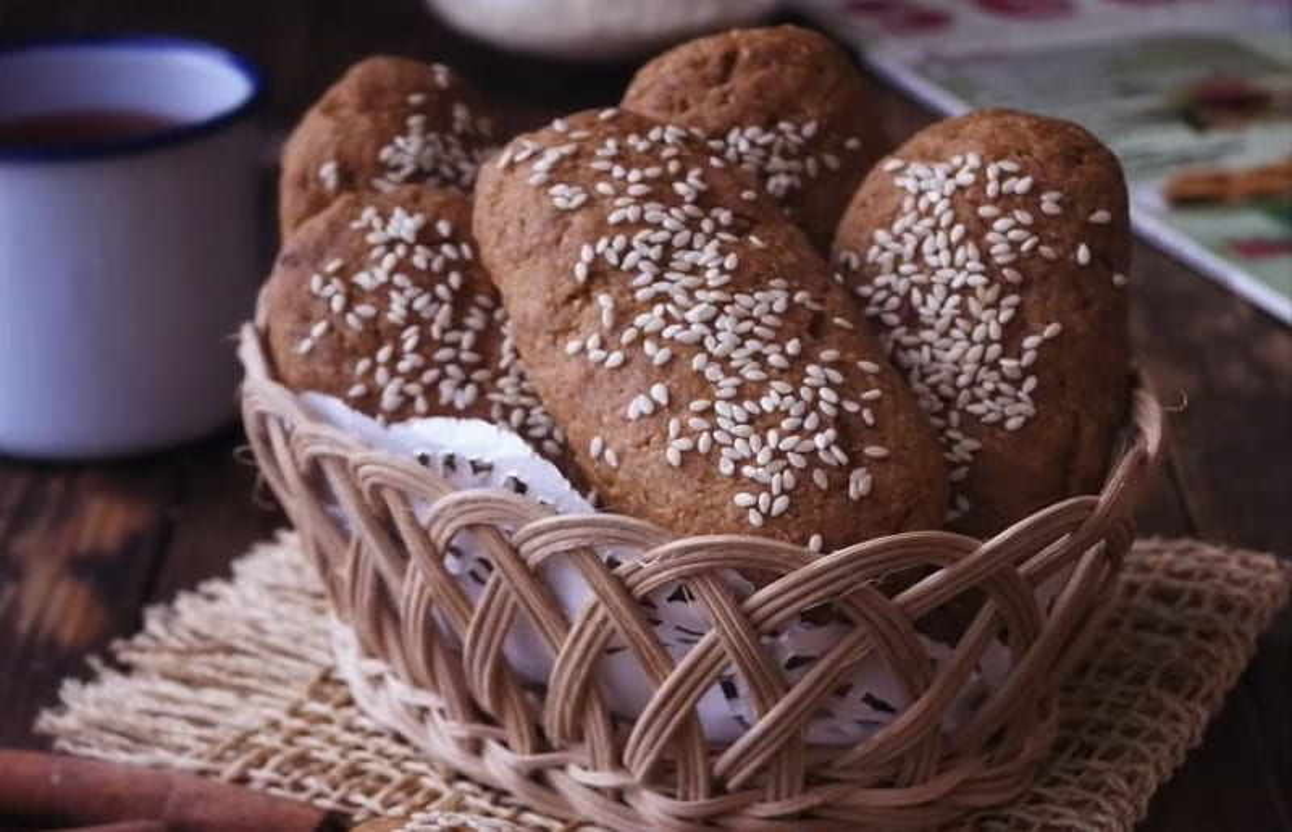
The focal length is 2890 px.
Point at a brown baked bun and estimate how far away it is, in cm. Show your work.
Location: (696, 340)
Edges: (506, 149), (887, 530)
Span in pixels = √((887 − 506)² + (530 − 149)²) = 539 px
Physical span ≈ 10.1 cm
Distance = focal length × physical span ÷ span in pixels = 2890 × 10.1 ÷ 539 = 54.2 cm
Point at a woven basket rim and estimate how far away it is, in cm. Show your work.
Location: (1136, 437)
Edges: (244, 391), (1155, 462)
Span in pixels = √((1155 − 244)² + (462 − 391)²) = 914 px
Physical span ≈ 17.9 cm
Distance = focal length × physical span ÷ span in pixels = 2890 × 17.9 ÷ 914 = 56.6 cm
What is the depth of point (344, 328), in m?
0.577
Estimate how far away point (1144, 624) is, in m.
0.622
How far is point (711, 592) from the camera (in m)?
0.510
